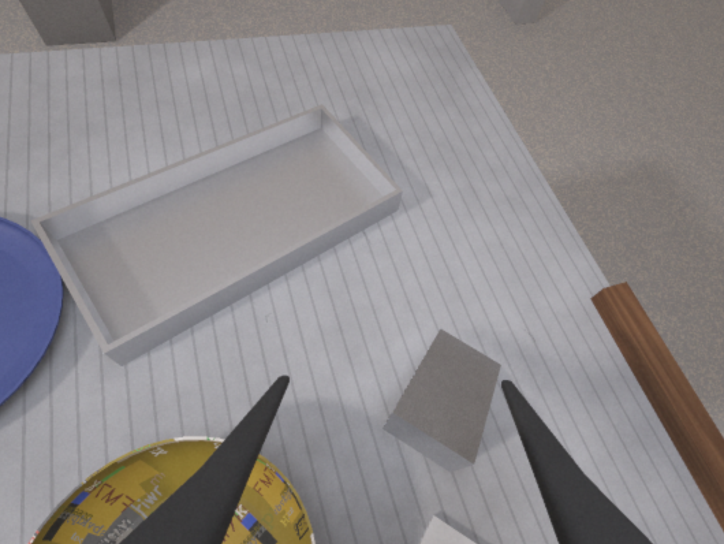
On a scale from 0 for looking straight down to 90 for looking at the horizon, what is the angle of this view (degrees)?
29
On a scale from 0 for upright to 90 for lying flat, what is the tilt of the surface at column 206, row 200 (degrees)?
90
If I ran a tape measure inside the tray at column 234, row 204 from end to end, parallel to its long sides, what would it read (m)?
0.178
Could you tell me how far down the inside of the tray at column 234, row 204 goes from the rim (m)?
0.018
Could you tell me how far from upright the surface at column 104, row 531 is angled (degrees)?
47
